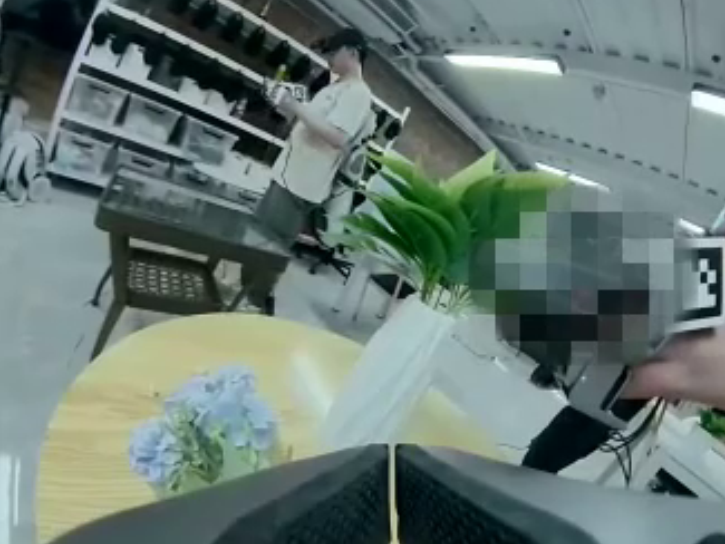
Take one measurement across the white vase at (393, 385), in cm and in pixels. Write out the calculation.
Actual span: about 6.3 cm
Edges: (357, 363), (418, 400)
Apparent span = sqrt((418 - 357)^2 + (400 - 363)^2) = 71 px
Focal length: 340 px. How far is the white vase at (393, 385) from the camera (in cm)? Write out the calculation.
Depth = focal length * actual span / apparent span = 340 * 6.3 / 71 = 30.2 cm
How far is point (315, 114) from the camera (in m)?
1.505
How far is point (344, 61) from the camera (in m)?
1.576
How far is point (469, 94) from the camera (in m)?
4.337
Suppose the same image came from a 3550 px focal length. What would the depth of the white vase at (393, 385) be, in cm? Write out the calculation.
Depth = focal length * actual span / apparent span = 3550 * 6.3 / 71 = 315.0 cm
